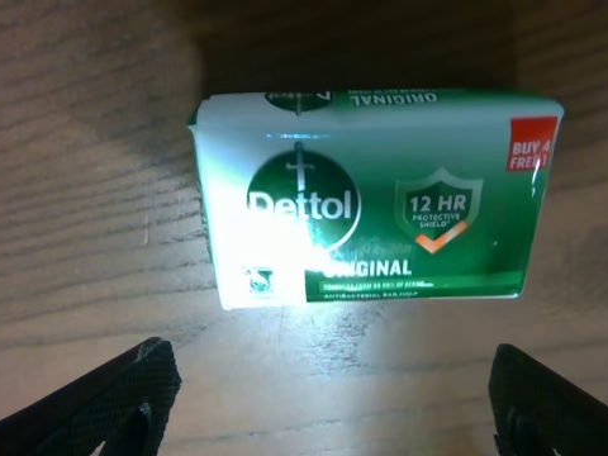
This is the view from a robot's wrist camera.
[request] Determine the physical width of the green soap. Answer in a sentence.
[reply] The breadth of the green soap is about 5.5 cm.
[request] Tell me the distance from the viewpoint to the green soap. Answer in a sentence.
[reply] The distance between the lens and the green soap is 10.0 cm.
[request] Length of the green soap (longest side)? Answer in a sentence.
[reply] The longest measurement of the green soap is around 8.5 cm.
